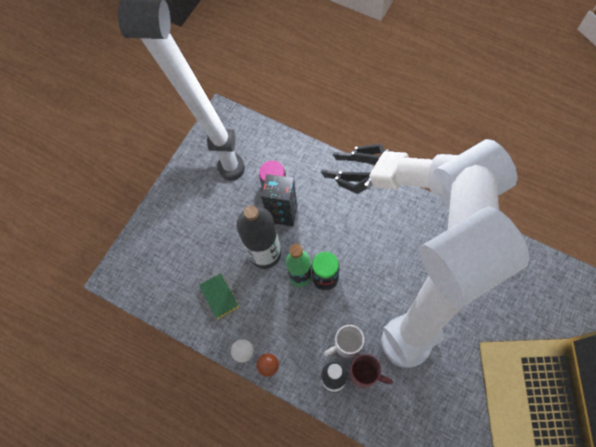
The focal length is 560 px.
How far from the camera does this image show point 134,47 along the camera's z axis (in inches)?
103.77

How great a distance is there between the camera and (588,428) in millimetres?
1330

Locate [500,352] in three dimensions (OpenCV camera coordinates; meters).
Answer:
(0.509, 0.324, 1.402)

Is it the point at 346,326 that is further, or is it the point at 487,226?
the point at 346,326

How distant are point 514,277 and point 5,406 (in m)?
1.844

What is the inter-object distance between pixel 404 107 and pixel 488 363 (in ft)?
4.483

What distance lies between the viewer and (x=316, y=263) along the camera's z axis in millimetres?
1376

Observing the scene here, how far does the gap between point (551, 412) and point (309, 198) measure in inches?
32.23

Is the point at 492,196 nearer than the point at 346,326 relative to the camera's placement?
Yes

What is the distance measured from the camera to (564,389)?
1363 millimetres

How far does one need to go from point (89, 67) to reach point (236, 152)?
1335 mm

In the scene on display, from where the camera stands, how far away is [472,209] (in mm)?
794

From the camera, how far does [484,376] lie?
1.384 metres

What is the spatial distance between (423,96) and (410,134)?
202 mm

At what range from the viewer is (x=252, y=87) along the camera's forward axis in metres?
2.530

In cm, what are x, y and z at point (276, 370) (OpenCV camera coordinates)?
(-5.4, 36.1, 138.8)

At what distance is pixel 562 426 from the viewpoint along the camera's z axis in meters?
1.335

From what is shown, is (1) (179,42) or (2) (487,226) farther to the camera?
(1) (179,42)

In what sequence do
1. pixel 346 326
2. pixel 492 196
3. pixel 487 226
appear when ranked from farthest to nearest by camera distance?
pixel 346 326 → pixel 492 196 → pixel 487 226

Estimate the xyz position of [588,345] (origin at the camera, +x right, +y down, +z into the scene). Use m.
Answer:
(0.696, 0.291, 1.333)

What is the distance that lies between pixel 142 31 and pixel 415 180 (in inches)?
20.86

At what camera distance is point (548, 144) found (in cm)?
236.2

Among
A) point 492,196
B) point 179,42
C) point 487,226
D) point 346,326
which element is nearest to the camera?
point 487,226
